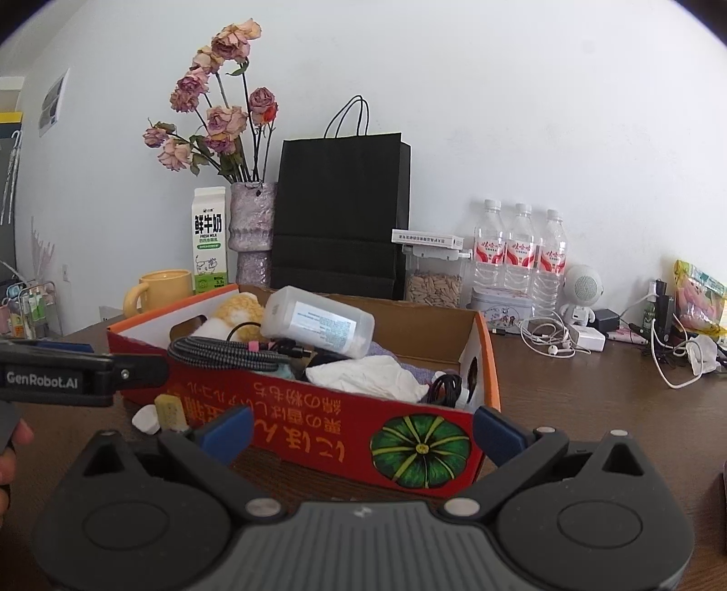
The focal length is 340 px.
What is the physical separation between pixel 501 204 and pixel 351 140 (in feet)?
1.034

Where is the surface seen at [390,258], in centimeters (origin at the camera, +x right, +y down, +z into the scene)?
(4.6, -12.1, 58.4)

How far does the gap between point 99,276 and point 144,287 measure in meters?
0.966

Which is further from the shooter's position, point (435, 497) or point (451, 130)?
point (451, 130)

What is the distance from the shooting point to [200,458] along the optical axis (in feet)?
0.227

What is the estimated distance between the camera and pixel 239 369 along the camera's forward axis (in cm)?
20.3

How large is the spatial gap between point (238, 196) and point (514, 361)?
59.9 cm

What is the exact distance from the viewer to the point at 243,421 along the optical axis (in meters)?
0.112

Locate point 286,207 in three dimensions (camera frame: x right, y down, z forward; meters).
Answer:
(-0.153, -0.237, 0.627)

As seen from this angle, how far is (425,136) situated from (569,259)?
0.385 m

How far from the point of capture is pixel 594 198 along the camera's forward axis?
53.3cm

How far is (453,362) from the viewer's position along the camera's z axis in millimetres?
398

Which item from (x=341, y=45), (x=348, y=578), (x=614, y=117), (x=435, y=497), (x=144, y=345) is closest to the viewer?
(x=348, y=578)

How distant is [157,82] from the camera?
73.6cm

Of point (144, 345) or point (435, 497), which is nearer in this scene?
point (435, 497)

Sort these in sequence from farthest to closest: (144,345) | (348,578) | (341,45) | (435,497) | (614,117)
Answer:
(341,45), (614,117), (144,345), (435,497), (348,578)

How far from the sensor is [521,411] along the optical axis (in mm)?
305

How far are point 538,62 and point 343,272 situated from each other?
2.064ft

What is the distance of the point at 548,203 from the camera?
570 millimetres

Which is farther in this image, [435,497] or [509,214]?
[509,214]

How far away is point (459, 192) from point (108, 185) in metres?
1.211

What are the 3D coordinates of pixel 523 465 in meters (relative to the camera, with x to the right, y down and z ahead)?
(0.037, 0.032, 0.068)

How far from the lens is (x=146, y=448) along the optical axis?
0.240 feet
